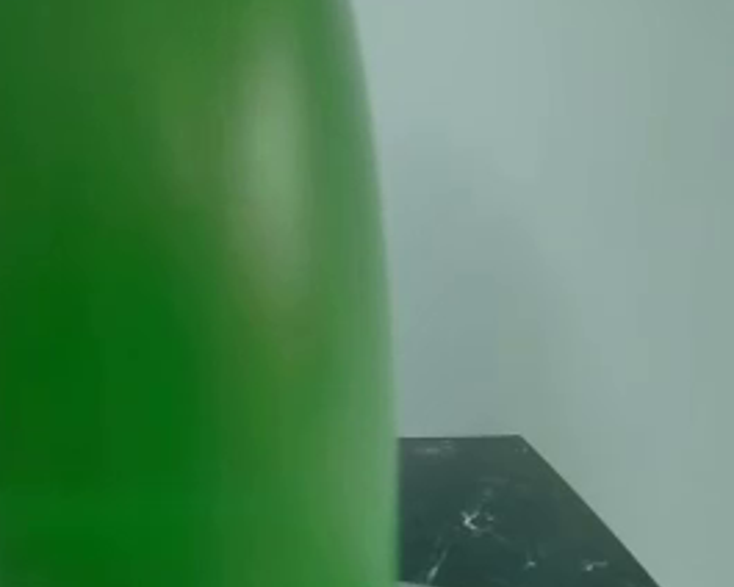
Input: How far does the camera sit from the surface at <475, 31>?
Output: ~429 millimeters
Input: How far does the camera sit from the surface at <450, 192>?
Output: ~419 millimeters
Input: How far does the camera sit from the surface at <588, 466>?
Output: ~387 millimeters
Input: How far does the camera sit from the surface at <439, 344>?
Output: ~407 millimeters
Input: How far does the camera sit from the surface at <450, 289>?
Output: ~411 millimeters
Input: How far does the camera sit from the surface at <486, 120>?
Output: ~422 millimeters
